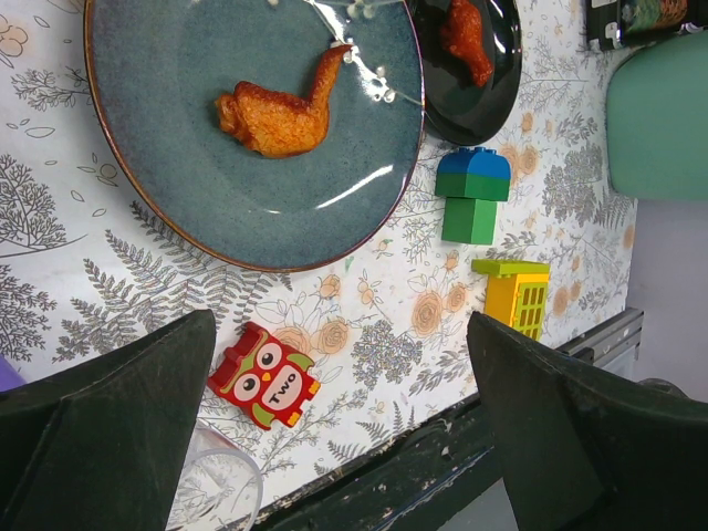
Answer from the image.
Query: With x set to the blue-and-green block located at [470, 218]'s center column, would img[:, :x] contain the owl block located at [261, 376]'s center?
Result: yes
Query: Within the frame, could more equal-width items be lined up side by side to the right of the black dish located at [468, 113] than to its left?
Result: no
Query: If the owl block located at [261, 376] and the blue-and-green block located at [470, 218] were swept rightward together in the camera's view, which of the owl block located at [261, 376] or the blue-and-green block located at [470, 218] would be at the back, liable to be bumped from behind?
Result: the owl block
